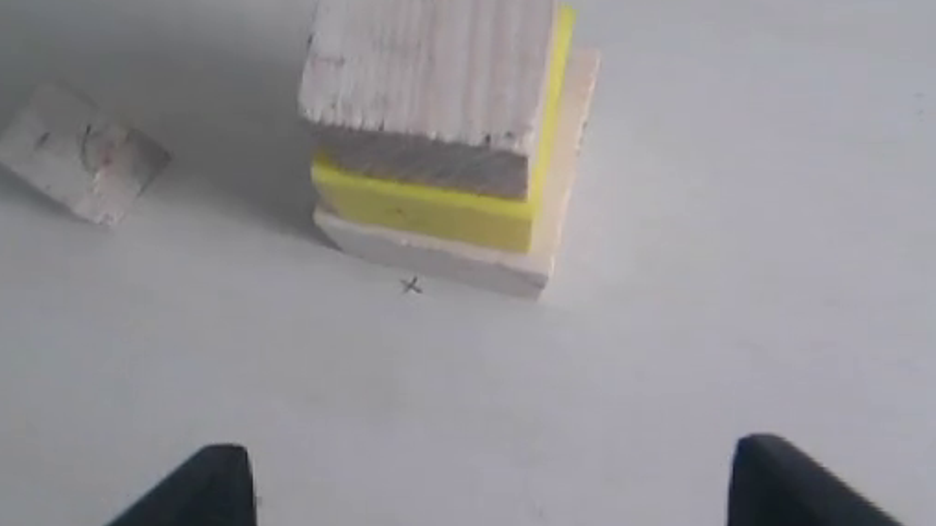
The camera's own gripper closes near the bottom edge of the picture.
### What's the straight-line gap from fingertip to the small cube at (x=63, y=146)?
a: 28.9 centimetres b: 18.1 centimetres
a

